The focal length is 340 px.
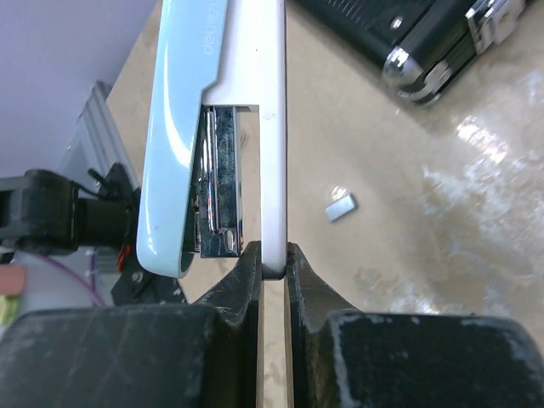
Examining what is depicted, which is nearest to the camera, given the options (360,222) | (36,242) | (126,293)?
(360,222)

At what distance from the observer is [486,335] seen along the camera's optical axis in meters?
0.03

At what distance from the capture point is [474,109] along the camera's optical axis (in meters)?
0.21

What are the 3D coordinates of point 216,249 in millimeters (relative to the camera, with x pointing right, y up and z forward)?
(-22, -14, 118)

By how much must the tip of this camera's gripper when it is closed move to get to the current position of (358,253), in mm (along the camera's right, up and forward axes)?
(61, -16, 102)

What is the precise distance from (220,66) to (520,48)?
0.640 feet

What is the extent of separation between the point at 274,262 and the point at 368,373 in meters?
0.08

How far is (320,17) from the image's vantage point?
0.23 metres

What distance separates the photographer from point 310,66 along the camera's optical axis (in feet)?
0.98

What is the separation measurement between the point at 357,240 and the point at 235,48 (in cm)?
17.8

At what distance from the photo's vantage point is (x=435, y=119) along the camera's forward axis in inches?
8.94

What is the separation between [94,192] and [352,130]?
0.40 m

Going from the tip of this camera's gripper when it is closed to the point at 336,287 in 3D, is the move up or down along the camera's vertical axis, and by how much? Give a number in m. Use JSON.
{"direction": "down", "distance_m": 0.043}

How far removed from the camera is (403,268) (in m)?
0.23

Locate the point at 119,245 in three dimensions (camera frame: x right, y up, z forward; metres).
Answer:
(-0.207, -0.047, 0.432)

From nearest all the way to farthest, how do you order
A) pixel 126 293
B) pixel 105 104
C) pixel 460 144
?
pixel 460 144 → pixel 126 293 → pixel 105 104

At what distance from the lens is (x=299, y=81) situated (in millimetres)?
306

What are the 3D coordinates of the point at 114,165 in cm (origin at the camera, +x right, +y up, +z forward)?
(-24.6, 6.6, 49.7)

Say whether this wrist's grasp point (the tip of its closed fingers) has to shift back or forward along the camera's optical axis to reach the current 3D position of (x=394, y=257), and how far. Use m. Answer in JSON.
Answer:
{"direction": "forward", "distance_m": 0.084}

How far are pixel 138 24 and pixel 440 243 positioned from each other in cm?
56.3

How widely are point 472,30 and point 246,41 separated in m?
0.14

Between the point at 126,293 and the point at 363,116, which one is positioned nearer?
the point at 363,116

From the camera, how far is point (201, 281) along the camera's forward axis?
1.180 feet

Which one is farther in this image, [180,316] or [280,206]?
[280,206]

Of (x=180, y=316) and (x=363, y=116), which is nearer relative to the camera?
(x=180, y=316)

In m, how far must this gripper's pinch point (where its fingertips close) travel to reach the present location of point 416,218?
0.12

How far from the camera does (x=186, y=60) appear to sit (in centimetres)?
11.0
